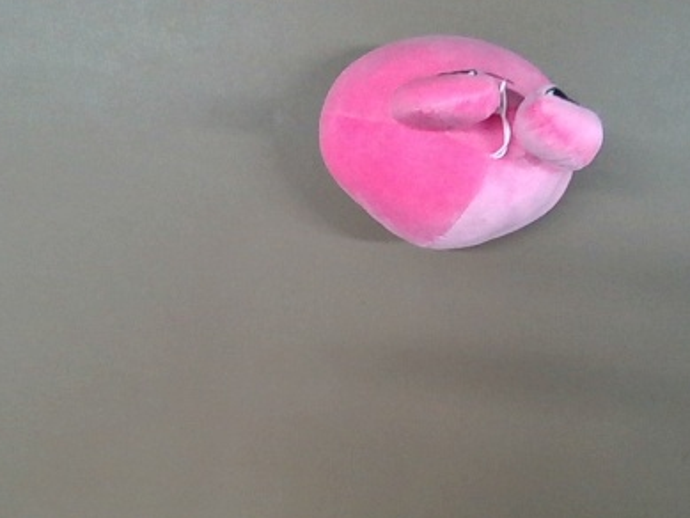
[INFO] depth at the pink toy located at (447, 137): 16.5 in.
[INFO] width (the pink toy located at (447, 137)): 6.6 in.
